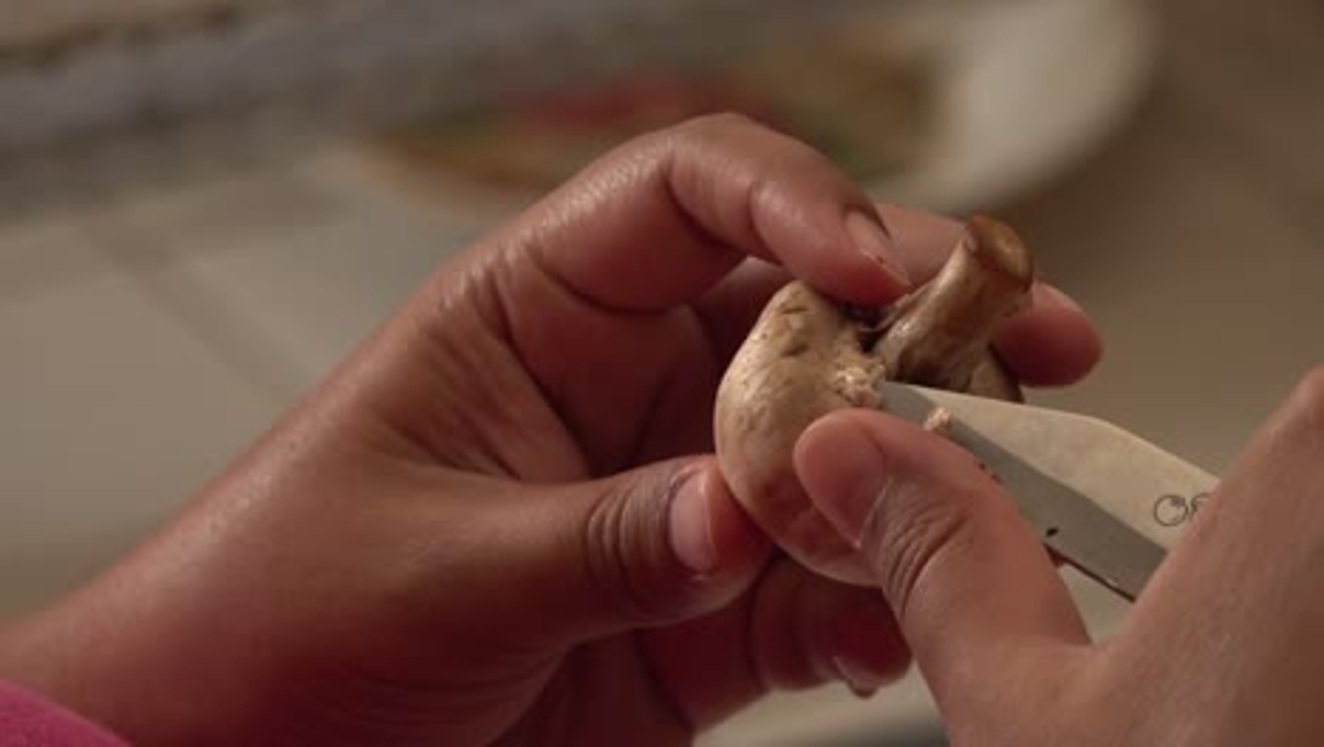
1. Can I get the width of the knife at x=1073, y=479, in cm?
1.7
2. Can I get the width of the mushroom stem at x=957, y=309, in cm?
1.1
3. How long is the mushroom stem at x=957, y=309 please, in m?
0.025
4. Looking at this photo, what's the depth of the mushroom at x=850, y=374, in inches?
19.0
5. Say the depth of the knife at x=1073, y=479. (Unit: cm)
46.0
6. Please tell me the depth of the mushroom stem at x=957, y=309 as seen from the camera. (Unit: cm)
48.1
